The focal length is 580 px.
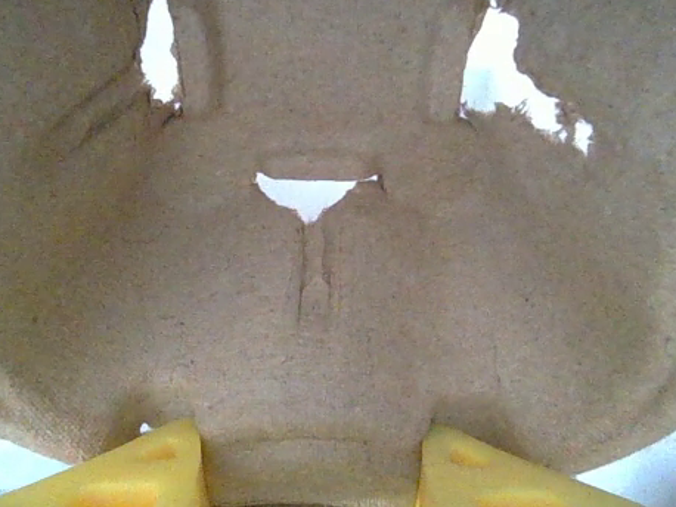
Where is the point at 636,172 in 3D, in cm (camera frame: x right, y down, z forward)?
(3.6, -1.0, 7.2)

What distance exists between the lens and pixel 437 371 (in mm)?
89

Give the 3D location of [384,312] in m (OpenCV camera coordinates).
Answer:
(0.007, 0.009, 0.091)

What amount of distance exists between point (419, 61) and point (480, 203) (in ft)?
0.079

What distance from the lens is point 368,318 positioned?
0.298ft

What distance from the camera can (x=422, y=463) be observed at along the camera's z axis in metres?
0.079

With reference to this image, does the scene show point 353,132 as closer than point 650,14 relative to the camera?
No

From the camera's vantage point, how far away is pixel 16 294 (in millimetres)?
73

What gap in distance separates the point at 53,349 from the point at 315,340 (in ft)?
0.124

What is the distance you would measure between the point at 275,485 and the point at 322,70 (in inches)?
2.44

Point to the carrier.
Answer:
(310, 188)

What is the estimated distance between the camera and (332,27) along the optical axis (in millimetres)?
84

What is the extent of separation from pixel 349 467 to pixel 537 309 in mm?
36

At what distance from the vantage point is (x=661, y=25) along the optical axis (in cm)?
6.4

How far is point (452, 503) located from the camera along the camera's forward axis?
0.068 meters

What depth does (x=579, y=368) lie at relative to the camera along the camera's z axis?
83 millimetres

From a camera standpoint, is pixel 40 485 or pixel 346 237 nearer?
pixel 40 485

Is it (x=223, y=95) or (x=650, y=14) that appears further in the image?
(x=223, y=95)
